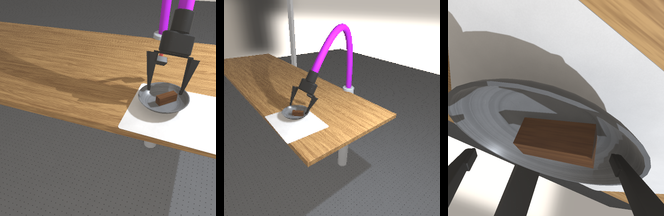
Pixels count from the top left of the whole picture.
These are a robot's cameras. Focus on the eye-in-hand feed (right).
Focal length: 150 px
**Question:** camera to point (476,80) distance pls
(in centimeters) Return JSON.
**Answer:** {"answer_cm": 12.7}

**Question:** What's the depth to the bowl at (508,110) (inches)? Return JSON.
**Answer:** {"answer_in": 5.7}

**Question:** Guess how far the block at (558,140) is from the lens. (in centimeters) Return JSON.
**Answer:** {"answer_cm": 12.0}

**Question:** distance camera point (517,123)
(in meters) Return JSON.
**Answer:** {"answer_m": 0.162}

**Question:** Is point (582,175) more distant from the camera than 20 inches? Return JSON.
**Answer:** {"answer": false}

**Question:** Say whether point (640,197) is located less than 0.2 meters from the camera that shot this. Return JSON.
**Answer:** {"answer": true}

